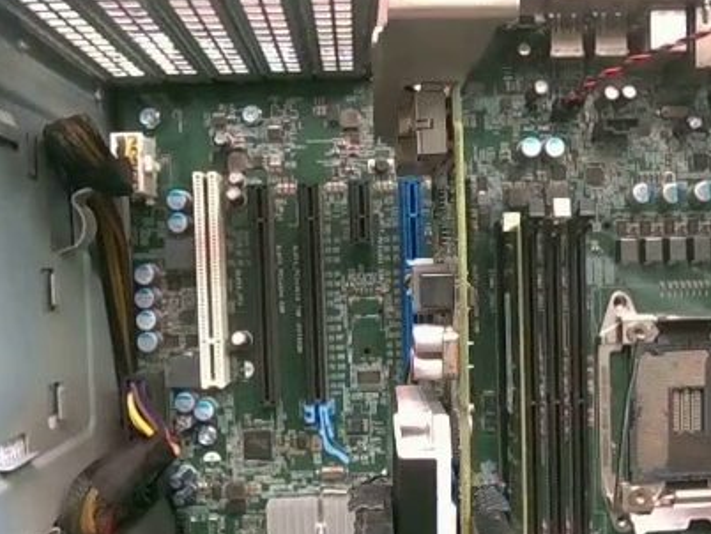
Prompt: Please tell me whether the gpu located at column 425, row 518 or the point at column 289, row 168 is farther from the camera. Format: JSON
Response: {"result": "point at column 289, row 168"}

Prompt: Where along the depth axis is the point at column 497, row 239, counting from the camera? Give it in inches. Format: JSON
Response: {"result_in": 11.3}

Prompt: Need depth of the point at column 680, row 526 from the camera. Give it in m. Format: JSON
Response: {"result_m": 0.274}

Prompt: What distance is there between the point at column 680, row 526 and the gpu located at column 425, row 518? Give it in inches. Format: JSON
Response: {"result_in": 7.9}

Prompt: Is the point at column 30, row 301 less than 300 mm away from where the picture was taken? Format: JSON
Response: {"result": true}

